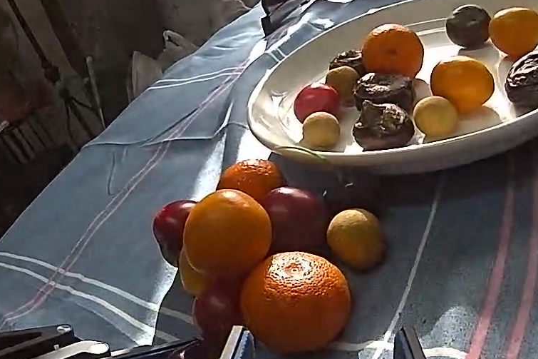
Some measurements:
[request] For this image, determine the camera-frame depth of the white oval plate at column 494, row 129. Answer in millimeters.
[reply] 188
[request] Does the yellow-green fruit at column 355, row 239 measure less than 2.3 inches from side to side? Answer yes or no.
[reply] Yes.
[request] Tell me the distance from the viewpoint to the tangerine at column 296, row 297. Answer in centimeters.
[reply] 16.5
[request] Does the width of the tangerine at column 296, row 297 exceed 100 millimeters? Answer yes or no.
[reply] No.
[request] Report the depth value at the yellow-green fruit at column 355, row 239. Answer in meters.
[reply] 0.194
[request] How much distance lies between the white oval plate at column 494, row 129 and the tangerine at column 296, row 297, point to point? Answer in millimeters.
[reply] 116
